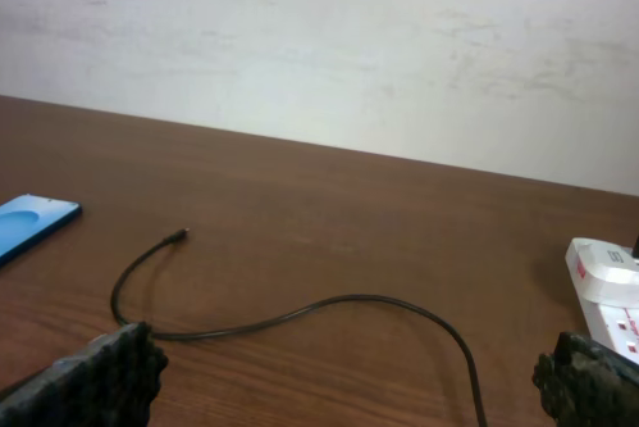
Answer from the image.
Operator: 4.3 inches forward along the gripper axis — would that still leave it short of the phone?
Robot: Yes.
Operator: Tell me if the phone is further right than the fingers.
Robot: No.
